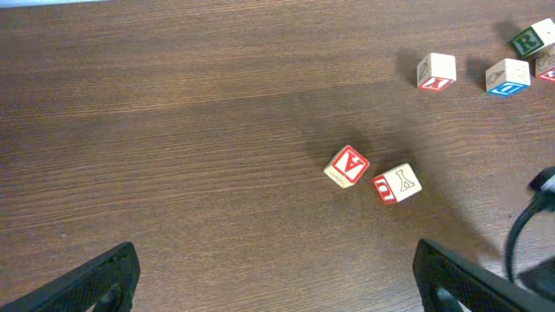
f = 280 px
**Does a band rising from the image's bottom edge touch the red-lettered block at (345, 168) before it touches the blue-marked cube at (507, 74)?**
yes

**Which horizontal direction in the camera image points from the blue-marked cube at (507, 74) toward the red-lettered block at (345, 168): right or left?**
left

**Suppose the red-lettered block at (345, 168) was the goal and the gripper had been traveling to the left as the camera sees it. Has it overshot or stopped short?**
overshot

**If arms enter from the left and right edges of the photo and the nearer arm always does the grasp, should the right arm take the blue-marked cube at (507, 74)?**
yes

